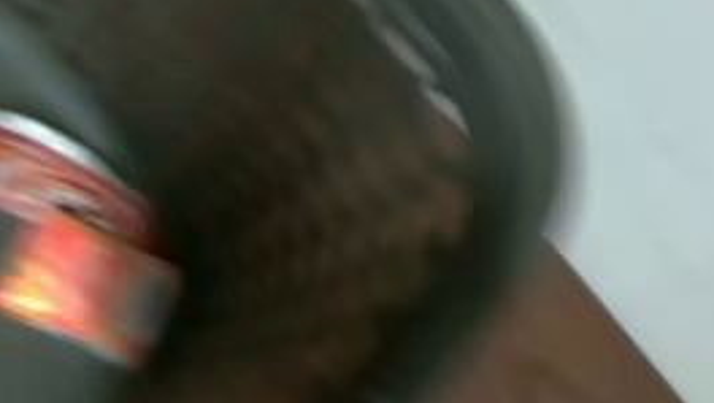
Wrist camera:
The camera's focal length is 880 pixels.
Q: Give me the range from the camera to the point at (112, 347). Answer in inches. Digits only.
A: 17.3
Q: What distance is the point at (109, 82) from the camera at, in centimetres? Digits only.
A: 47.3
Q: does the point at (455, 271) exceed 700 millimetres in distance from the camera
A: no
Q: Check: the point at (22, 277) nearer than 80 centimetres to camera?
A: yes
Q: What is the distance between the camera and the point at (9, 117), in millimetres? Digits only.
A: 446
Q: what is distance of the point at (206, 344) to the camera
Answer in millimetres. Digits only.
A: 438
